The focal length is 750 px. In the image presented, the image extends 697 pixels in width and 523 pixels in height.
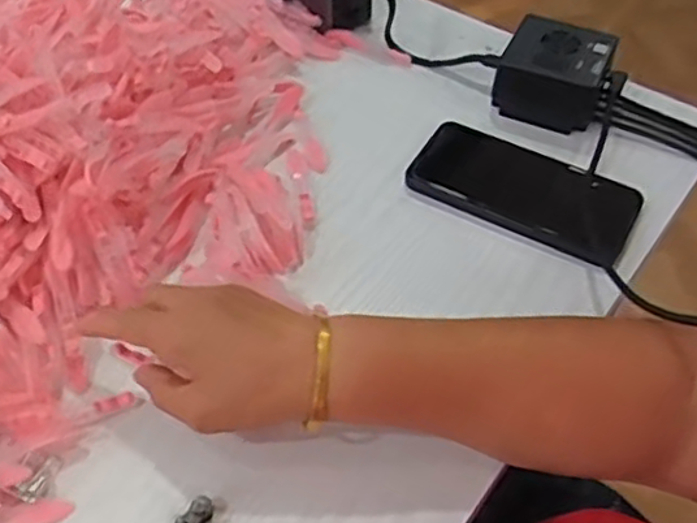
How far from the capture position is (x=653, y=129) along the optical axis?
619mm

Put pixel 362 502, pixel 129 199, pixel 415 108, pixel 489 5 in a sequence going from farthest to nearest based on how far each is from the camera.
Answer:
pixel 489 5 → pixel 415 108 → pixel 129 199 → pixel 362 502

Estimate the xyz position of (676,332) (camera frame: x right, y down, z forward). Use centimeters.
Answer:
(16.3, 3.5, 37.4)

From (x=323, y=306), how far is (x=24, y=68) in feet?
0.882

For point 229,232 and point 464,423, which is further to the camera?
point 229,232

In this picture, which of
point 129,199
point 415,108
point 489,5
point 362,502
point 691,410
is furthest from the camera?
point 489,5

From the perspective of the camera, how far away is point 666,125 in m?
0.624

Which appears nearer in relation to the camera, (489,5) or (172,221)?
(172,221)

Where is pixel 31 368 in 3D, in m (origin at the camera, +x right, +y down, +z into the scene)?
(-0.186, 0.063, 0.434)

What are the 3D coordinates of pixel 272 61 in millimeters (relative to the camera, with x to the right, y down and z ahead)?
(-65, -170, 632)

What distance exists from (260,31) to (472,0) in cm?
225.7

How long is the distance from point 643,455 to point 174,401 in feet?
0.794

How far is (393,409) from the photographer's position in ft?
1.284

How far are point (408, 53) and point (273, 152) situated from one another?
16.9cm

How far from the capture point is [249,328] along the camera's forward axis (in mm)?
389

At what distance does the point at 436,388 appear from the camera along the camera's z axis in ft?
1.280

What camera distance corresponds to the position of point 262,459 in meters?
0.425

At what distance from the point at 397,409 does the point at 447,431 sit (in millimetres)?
31

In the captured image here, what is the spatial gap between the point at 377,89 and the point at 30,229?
0.310m

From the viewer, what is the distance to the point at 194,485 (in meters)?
0.412

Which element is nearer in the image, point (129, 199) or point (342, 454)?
point (342, 454)

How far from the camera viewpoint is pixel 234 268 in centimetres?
48.3

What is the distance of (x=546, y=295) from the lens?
508 mm
